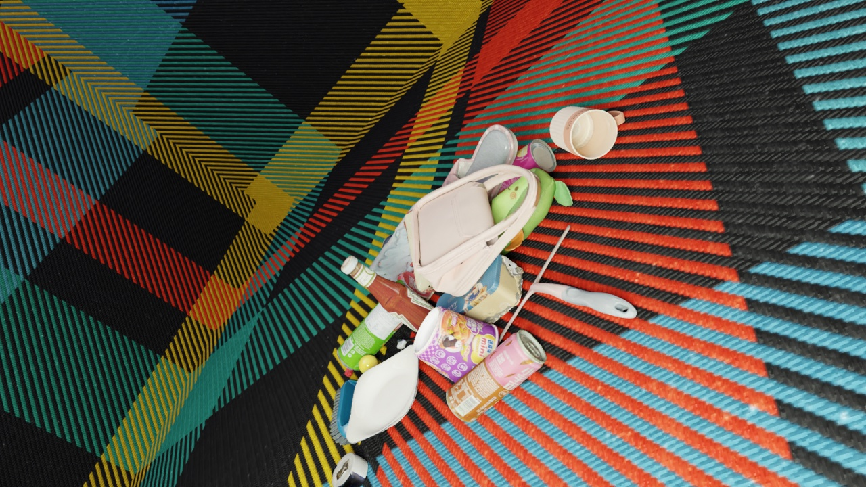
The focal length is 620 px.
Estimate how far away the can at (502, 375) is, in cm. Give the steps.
Opposite edges: (452, 412), (538, 341)
Actual size ≈ 15.4 cm
Size in the image = √((538 - 452)² + (412 - 341)²) = 112 px
Distance from the camera = focal length × actual size / size in the image = 620 × 15.4 / 112 = 85.2 cm
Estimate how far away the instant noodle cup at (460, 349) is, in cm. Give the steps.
Opposite edges: (425, 316), (485, 358)
Actual size ≈ 11.1 cm
Size in the image = √((485 - 425)² + (358 - 316)²) = 73 px
Distance from the camera = focal length × actual size / size in the image = 620 × 11.1 / 73 = 94.3 cm
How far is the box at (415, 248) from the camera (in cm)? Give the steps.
Opposite edges: (406, 214), (426, 292)
Actual size ≈ 15.8 cm
Size in the image = √((426 - 406)² + (292 - 214)²) = 81 px
Distance from the camera = focal length × actual size / size in the image = 620 × 15.8 / 81 = 120.9 cm
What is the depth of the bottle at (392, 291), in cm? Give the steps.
Opposite edges: (346, 259), (424, 319)
Actual size ≈ 18.5 cm
Size in the image = √((424 - 346)² + (319 - 259)²) = 98 px
Distance from the camera = focal length × actual size / size in the image = 620 × 18.5 / 98 = 117.0 cm
